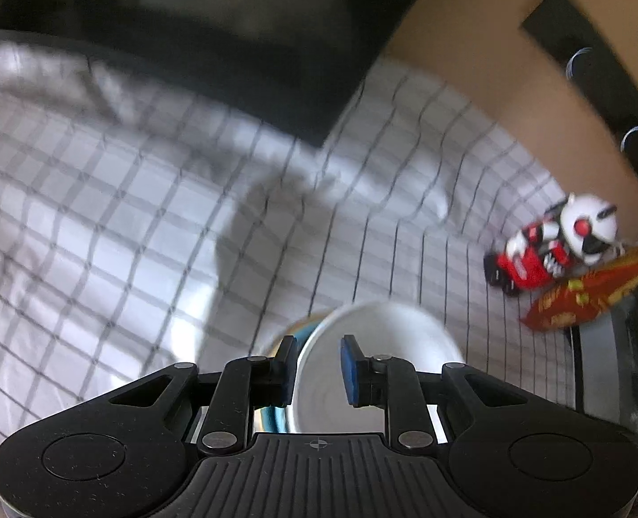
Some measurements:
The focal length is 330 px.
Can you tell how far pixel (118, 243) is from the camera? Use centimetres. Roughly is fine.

Close to 26 centimetres.

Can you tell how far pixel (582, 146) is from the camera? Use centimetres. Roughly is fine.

Close to 36 centimetres.

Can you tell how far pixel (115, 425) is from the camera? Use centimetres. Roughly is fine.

Close to 6 centimetres.

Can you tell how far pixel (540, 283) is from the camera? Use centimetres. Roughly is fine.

Close to 43 centimetres.

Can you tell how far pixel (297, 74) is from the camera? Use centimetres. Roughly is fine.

Close to 26 centimetres.

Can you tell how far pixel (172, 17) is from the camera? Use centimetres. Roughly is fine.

Close to 22 centimetres.

